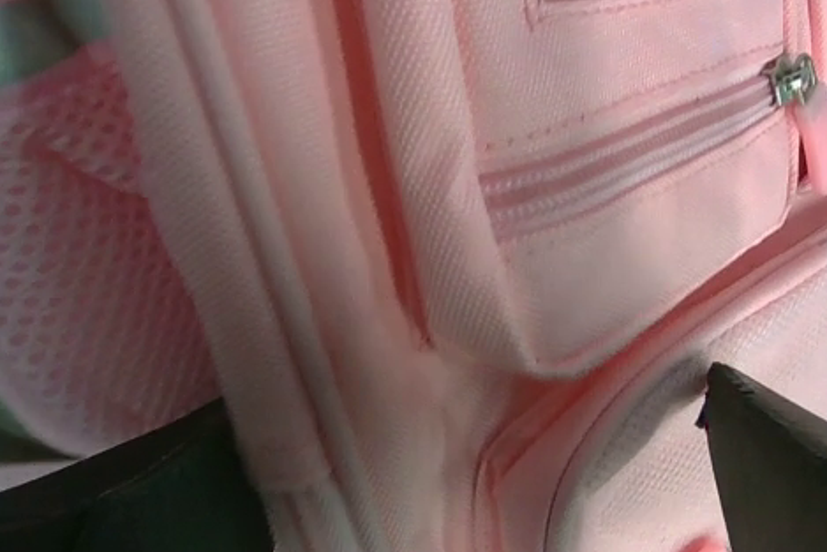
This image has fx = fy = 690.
aim check on the bag seen at (499, 147), tolerance 2.7 centimeters
Yes or no?
=> No.
